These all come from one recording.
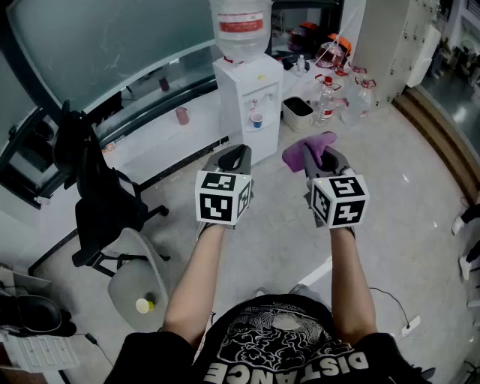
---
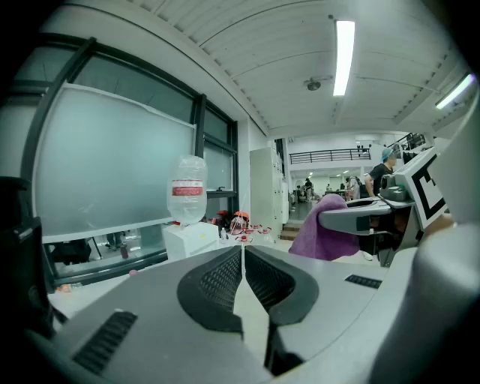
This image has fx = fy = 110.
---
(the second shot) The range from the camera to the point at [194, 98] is 4.4 ft.
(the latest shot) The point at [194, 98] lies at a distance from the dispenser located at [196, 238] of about 6.2 ft.
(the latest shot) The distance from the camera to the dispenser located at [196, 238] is 2.1 ft.
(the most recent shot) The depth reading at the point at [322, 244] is 0.5 ft.
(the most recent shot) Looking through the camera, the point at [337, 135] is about 14.1 ft away.
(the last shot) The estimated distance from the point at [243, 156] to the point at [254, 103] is 3.9 ft.
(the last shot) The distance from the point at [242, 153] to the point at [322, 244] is 6.9 ft.
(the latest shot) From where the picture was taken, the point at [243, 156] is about 6.8 ft away.
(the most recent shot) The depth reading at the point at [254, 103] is 6.4 ft.
